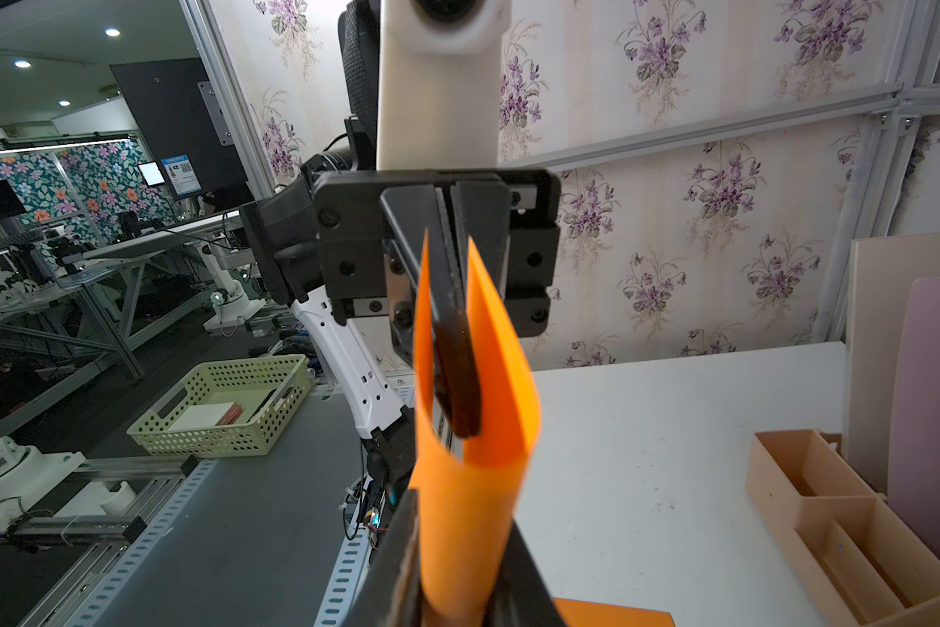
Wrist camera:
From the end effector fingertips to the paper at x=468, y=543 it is 3.9 centimetres.
